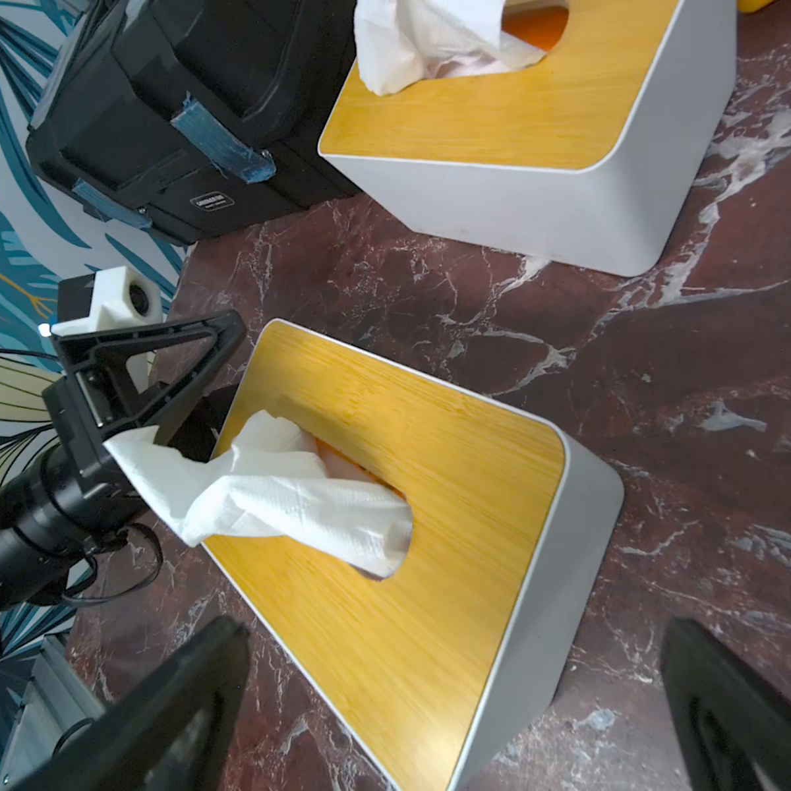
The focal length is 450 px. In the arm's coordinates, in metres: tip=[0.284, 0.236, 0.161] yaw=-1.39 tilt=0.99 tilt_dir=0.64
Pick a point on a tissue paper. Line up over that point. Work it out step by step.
Tissue paper: pixel (267, 490)
Spot straight below the gripper: (625, 610)
Error right in the picture ≈ -0.088 m
Error up in the picture ≈ 0.040 m
Picture right, in the arm's axes = (cos(yaw), sin(yaw)) = (cos(-1.39), sin(-1.39)) = (0.180, -0.984)
Picture up, in the arm's axes = (-sin(yaw), cos(yaw)) = (0.984, 0.180)
Move = error right × picture right + error up × picture up = -0.088 × (0.180, -0.984) + 0.040 × (0.984, 0.180) = (0.024, 0.094) m
Goal = tip + move = (0.284, 0.236) + (0.024, 0.094) = (0.308, 0.330) m
Length of the move = √(0.024² + 0.094²) = 0.097 m
Lined up to begin with (within 0.02 m)? 0.097 ≥ 0.02, so no
